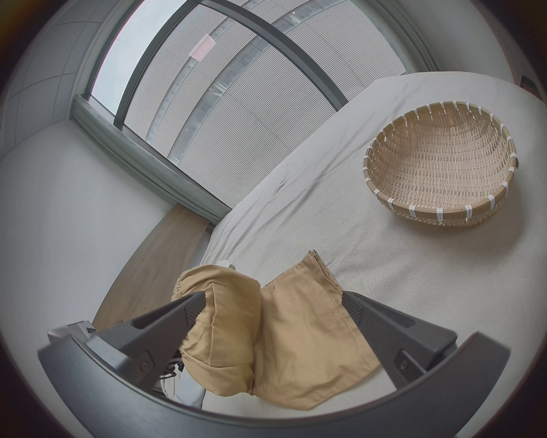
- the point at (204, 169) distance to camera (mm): 1280
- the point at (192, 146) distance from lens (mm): 1152
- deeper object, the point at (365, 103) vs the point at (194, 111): point at (194, 111)
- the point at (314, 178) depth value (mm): 514
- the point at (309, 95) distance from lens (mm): 920
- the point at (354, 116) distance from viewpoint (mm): 579
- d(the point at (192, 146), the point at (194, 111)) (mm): 307
